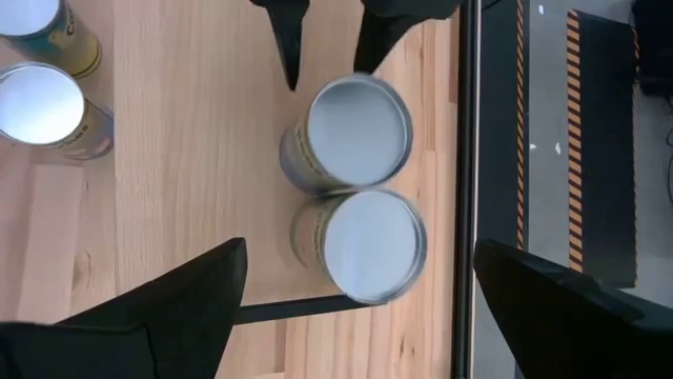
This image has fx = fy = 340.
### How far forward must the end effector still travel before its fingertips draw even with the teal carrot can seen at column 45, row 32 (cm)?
Approx. 21.3 cm

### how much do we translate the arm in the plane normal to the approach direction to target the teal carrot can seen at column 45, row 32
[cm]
Left by 24.9 cm / up by 8.1 cm

